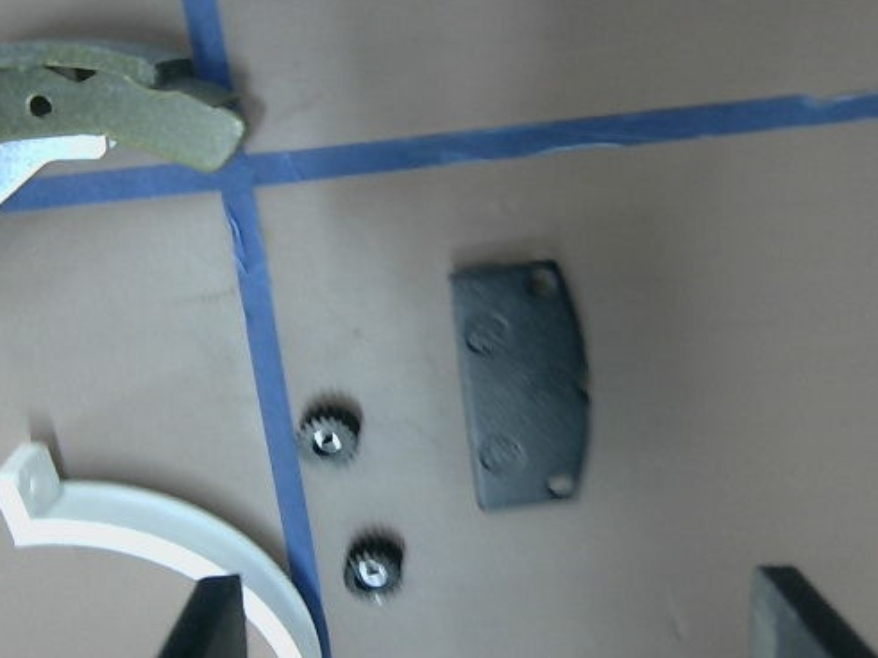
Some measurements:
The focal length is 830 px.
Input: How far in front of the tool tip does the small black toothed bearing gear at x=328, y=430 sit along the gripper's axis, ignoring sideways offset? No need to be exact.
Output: I'd say 12 cm.
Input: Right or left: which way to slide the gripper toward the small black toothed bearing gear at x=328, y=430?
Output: I'd say left.
